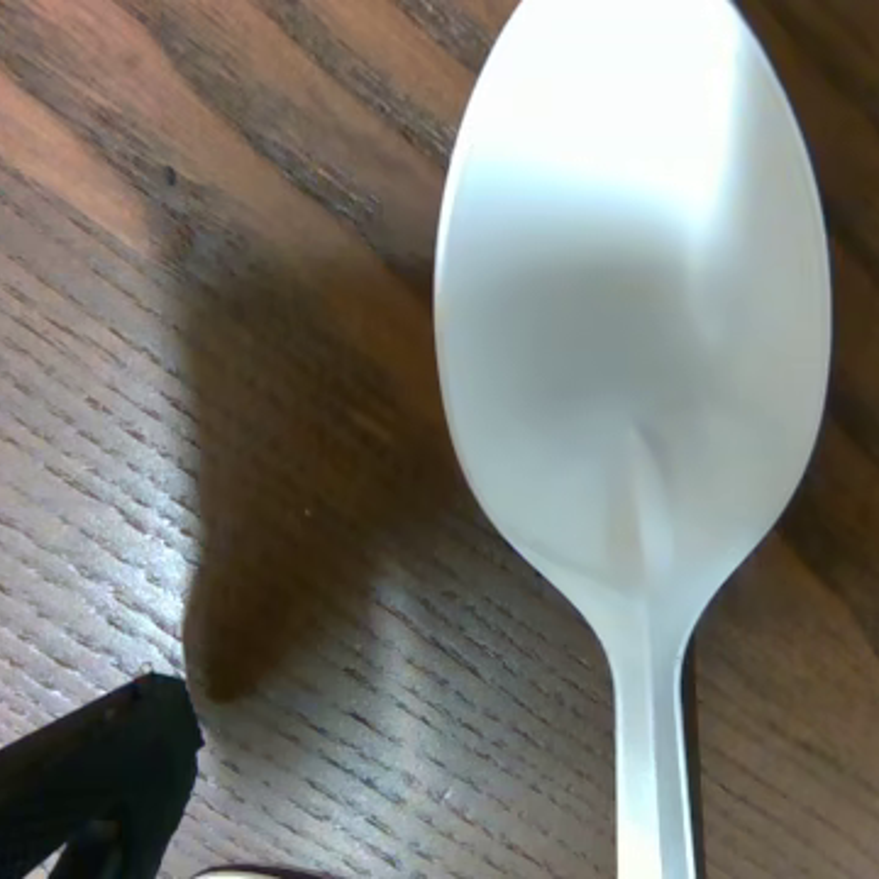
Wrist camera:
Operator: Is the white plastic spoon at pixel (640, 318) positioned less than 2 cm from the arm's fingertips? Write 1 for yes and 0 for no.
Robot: 0
